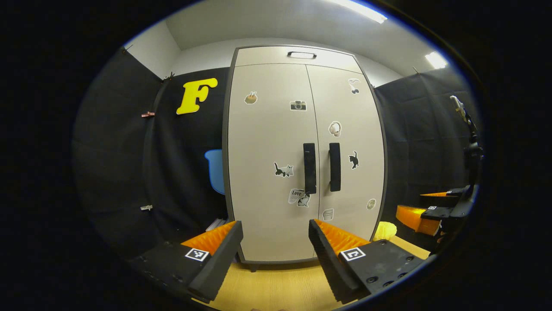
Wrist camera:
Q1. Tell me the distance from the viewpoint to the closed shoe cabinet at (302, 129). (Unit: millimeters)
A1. 373 mm

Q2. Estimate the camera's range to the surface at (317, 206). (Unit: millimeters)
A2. 370 mm

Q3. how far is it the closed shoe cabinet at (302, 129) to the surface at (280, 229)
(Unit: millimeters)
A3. 340 mm

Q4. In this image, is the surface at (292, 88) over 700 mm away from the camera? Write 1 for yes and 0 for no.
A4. 0

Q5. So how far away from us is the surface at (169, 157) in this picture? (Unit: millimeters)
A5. 711 mm

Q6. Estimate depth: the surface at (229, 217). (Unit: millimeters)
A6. 367 mm

